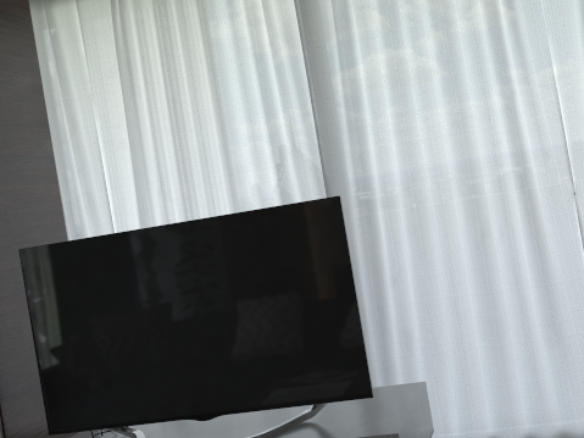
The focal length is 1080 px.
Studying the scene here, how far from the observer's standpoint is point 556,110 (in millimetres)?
4813

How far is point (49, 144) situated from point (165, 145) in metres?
0.81

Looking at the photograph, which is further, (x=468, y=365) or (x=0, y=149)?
(x=468, y=365)

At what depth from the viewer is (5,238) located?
409 cm

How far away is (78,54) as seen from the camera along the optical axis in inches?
210

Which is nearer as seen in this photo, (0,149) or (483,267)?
(0,149)

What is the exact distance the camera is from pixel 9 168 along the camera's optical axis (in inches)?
166

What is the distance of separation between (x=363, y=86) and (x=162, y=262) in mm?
1632

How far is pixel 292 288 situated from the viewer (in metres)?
3.76

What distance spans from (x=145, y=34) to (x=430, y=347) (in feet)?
6.69

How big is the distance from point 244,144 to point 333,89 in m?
0.51

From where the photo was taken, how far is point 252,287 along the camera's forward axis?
3.79 meters

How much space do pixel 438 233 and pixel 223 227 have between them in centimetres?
149

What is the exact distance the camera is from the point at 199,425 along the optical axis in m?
4.18

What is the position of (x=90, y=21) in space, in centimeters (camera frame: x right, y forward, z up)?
(-100, 532, 98)

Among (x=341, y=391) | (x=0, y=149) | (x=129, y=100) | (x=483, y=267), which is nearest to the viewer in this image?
(x=341, y=391)

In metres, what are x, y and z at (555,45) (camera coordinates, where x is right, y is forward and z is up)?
(1.17, 4.81, 0.77)

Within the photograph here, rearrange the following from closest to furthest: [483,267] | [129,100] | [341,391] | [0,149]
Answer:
[341,391]
[0,149]
[483,267]
[129,100]

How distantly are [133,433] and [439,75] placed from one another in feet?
7.04

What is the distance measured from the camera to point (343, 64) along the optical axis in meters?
4.96

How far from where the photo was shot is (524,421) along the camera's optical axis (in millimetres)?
4939

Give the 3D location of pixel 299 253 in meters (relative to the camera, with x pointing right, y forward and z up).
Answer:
(0.02, 3.75, -0.12)

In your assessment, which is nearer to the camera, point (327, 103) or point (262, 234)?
point (262, 234)
